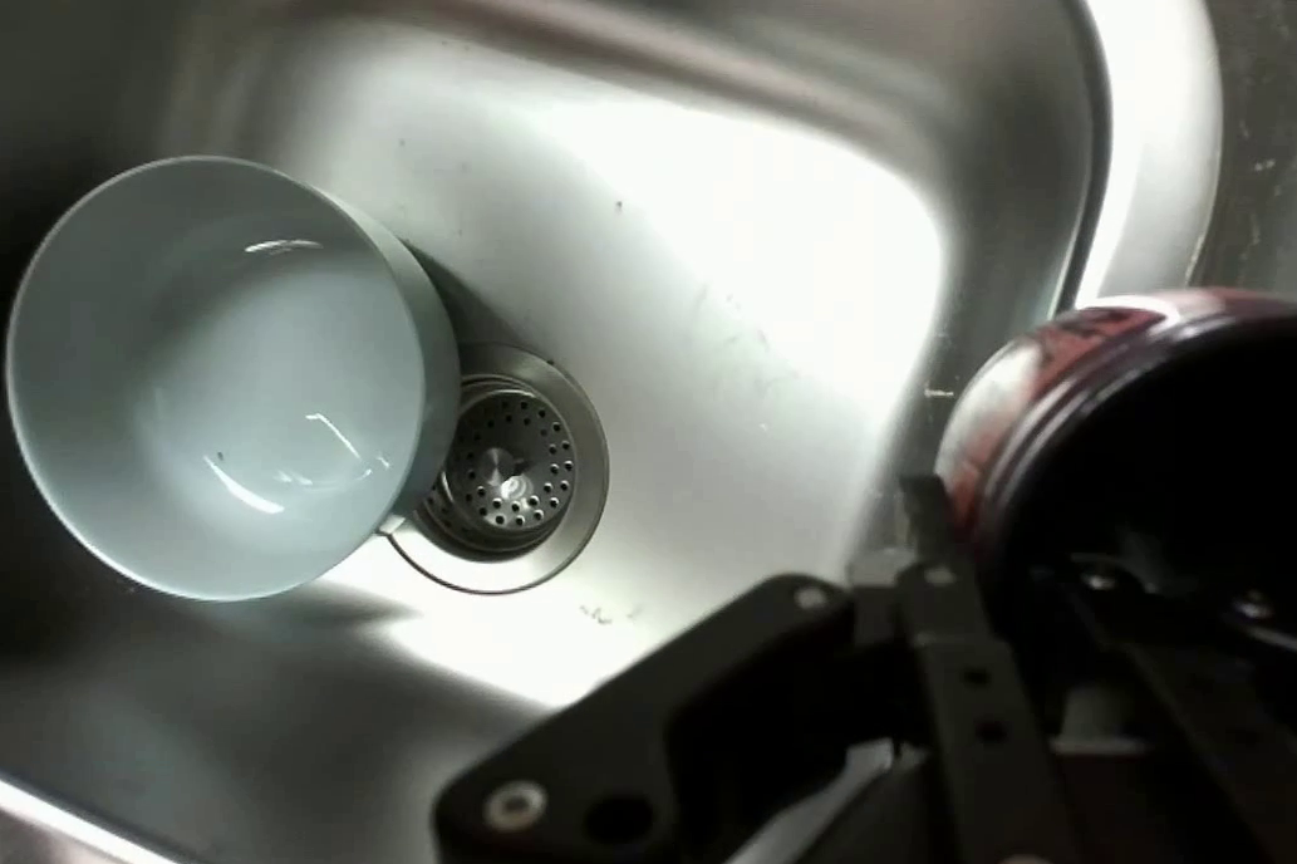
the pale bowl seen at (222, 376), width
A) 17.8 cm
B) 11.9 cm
A
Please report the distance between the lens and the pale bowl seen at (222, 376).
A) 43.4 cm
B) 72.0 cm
A
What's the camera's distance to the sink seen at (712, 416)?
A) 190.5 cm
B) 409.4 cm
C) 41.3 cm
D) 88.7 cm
C
